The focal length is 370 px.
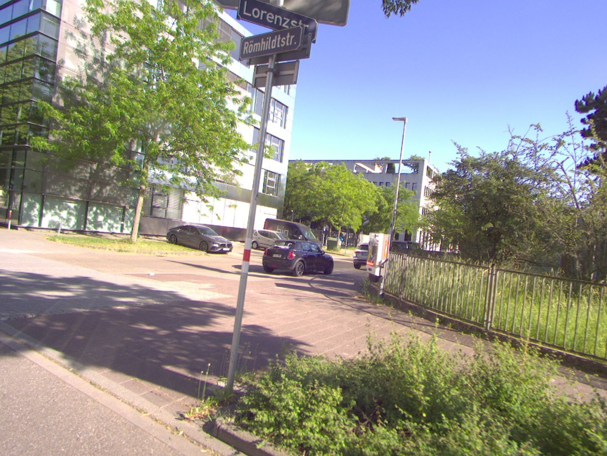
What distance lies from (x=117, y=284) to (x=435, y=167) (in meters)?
10.7

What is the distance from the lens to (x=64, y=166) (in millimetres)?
19015

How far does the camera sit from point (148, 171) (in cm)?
1942

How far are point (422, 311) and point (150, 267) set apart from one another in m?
9.48

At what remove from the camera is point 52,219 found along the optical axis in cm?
2437

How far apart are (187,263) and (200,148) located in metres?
10.9

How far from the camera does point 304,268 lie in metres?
15.5

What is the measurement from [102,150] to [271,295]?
14.4m

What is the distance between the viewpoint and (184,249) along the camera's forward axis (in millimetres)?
20851

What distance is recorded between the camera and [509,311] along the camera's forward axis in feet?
21.8

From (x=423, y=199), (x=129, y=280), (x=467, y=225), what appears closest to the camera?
(x=129, y=280)

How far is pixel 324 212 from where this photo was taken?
39.1 meters

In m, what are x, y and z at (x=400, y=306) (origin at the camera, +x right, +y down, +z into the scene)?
(2.28, 1.79, 8.69)

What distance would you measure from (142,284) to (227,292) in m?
1.99

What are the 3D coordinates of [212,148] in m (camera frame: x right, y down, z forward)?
(-4.52, -3.80, 19.00)

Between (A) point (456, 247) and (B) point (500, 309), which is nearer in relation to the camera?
(B) point (500, 309)

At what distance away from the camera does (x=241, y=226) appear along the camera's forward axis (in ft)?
109

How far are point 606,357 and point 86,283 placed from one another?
9488mm

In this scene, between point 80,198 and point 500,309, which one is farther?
point 80,198

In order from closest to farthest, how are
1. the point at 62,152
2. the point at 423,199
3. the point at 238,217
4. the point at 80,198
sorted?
the point at 62,152 → the point at 80,198 → the point at 238,217 → the point at 423,199

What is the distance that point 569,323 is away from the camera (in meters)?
6.45

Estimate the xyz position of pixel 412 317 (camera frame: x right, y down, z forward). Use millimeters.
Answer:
(2243, 1774, 7560)

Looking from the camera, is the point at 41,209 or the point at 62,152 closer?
the point at 62,152
